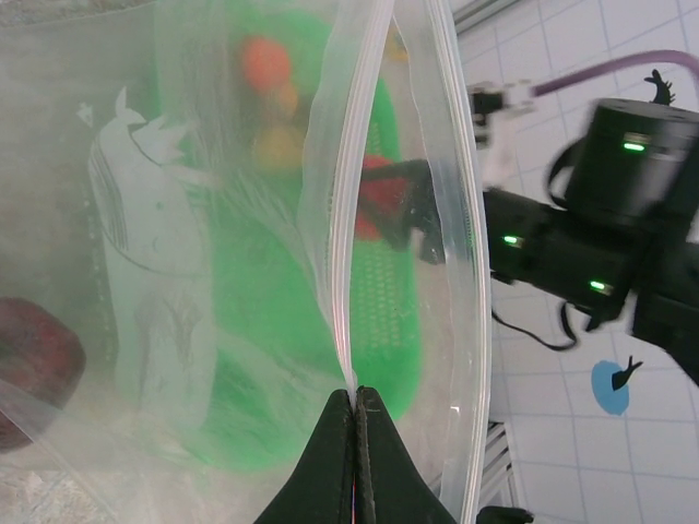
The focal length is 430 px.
Prompt: Say whether the spot at column 122, row 253 sits closer to the lens than the spot at column 658, row 67 does.
Options: Yes | No
Response: Yes

Prompt: For this photo, is the spot at column 20, row 364 or the spot at column 663, row 216 closer to the camera?
Options: the spot at column 663, row 216 | the spot at column 20, row 364
Response: the spot at column 663, row 216

Prompt: Is the camera closer to the spot at column 569, row 74 than to the spot at column 649, row 233?
Options: No | Yes
Response: No

Prompt: Estimate the distance from the camera to the spot at column 533, row 333.
Options: 6518 mm | 3146 mm | 733 mm | 1518 mm
Response: 733 mm

Prompt: What is the direct line distance between the spot at column 122, row 253 and the spot at column 20, row 364?
Options: 92 mm | 436 mm | 201 mm | 948 mm
Response: 92 mm

